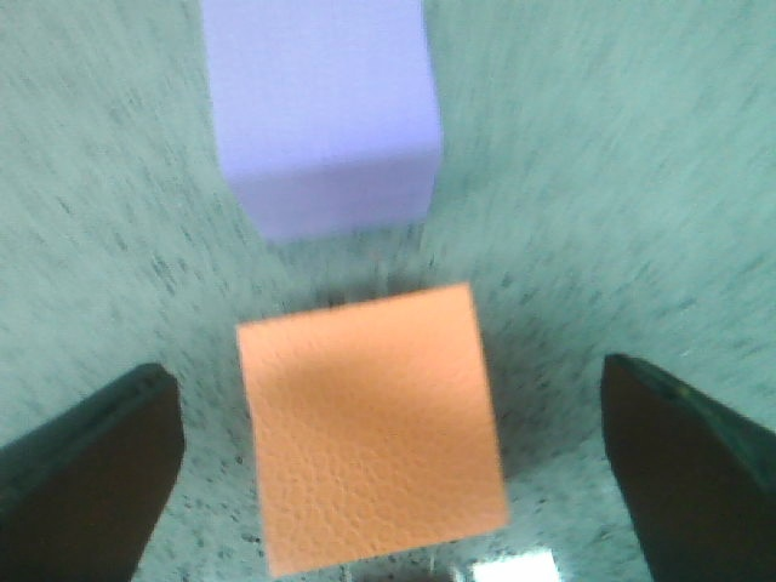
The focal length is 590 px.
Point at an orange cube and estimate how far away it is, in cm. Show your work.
Pixel: (378, 457)
Endpoints: (348, 305), (392, 552)
Size in the image = √((392 - 348)² + (552 - 305)²) = 251 px
Physical size ≈ 5.8 cm
Depth = focal length · physical size / size in the image = 590 · 5.8 / 251 = 13.6 cm
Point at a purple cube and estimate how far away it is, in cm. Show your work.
Pixel: (327, 124)
Endpoints: (213, 123), (435, 100)
Size in the image = √((435 - 213)² + (123 - 100)²) = 223 px
Physical size ≈ 6.1 cm
Depth = focal length · physical size / size in the image = 590 · 6.1 / 223 = 16.1 cm
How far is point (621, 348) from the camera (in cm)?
20.9
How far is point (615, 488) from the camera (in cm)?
19.7
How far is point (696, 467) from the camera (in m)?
0.075
